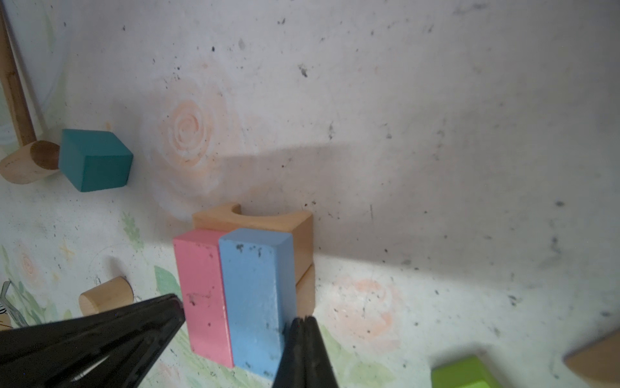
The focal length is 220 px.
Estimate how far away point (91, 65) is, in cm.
16.7
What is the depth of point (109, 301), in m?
0.197
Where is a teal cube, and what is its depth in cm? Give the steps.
Position in the image: (95, 158)
Opposite edges: (93, 190), (97, 130)
Size in pixels = √((97 − 93)² + (190 − 130)²) = 60 px
Actual size ≈ 4.2 cm
Distance = focal length × actual size / size in pixels = 220 × 4.2 / 60 = 15.4 cm
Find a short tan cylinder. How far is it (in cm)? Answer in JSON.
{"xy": [110, 295], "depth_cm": 19.9}
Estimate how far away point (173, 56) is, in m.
0.135
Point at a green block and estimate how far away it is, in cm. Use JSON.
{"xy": [466, 373], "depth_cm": 10.0}
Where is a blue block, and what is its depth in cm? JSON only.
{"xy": [257, 259], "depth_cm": 8.6}
